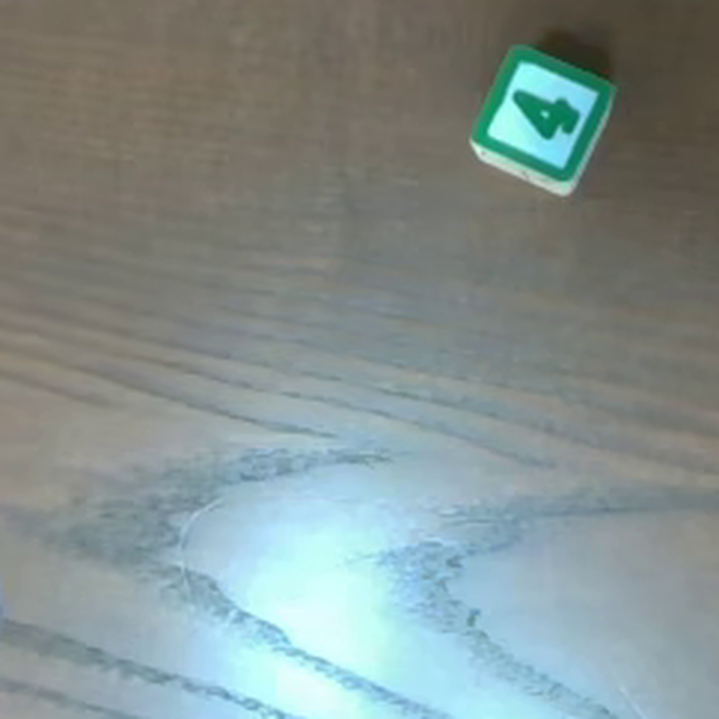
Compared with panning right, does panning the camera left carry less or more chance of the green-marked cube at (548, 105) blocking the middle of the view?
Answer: less
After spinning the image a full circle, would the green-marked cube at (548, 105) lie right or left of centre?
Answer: right
